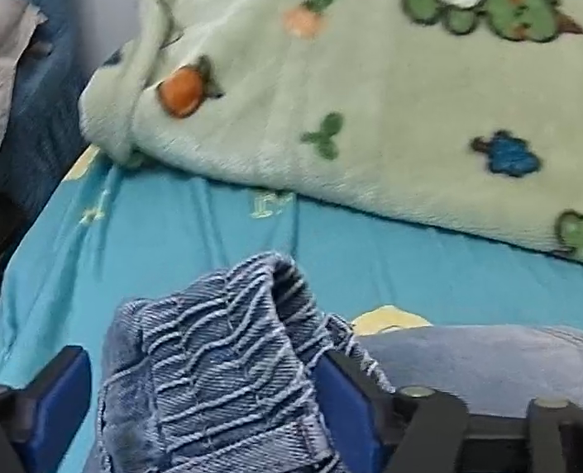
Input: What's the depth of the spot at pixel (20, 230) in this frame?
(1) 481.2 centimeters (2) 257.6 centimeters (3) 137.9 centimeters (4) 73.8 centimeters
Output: (4) 73.8 centimeters
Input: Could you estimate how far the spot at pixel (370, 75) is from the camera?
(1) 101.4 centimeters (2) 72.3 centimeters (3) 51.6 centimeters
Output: (3) 51.6 centimeters
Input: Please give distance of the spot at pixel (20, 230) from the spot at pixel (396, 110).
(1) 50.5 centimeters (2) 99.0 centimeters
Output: (1) 50.5 centimeters
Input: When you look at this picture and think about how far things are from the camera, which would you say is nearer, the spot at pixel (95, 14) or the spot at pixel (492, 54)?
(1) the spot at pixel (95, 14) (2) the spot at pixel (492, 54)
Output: (2) the spot at pixel (492, 54)
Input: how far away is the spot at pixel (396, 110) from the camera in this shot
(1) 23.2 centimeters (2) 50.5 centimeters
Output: (2) 50.5 centimeters
